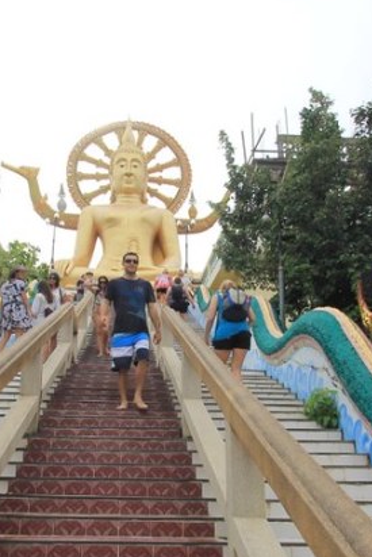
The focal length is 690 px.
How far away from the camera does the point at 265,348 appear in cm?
841

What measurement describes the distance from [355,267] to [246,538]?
8.94 m

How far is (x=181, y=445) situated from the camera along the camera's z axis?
4.91 m

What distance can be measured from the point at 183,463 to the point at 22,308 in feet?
11.3

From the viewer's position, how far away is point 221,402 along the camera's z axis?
311cm

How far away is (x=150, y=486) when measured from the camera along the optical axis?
163 inches

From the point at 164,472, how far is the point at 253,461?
6.03ft

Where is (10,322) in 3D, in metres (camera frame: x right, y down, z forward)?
(-1.91, 0.48, 7.37)

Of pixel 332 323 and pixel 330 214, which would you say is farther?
pixel 330 214

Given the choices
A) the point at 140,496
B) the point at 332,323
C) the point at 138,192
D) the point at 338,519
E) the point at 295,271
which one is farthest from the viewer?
the point at 138,192

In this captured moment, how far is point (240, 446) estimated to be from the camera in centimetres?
295

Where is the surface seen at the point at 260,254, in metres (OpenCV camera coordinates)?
(1.30, -0.39, 12.39)

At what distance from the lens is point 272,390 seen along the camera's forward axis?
759cm

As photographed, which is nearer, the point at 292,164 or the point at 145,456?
the point at 145,456

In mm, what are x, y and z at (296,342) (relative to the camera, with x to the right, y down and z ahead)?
(1158, 689, 7268)

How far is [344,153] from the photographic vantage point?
41.5ft

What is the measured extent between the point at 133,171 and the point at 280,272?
15.2 ft

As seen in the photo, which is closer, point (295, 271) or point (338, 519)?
point (338, 519)

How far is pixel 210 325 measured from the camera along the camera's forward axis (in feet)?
22.2

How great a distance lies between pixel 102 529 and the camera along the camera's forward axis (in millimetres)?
3557

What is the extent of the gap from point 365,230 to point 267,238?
1610 millimetres

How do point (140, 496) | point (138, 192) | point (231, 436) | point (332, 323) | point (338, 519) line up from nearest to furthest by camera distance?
point (338, 519) < point (231, 436) < point (140, 496) < point (332, 323) < point (138, 192)

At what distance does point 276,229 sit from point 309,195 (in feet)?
2.44
